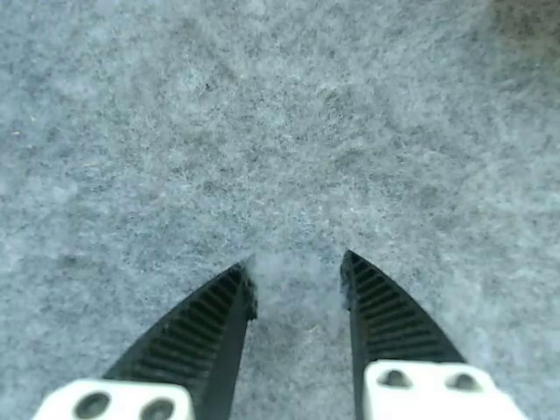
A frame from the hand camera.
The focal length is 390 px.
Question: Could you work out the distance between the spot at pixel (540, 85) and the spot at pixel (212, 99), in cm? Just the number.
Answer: 10.8

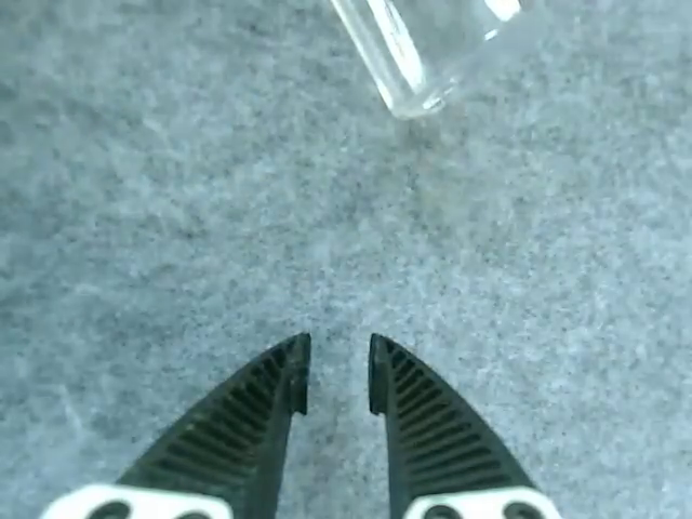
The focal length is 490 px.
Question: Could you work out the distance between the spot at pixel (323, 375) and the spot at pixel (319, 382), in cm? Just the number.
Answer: 0.2

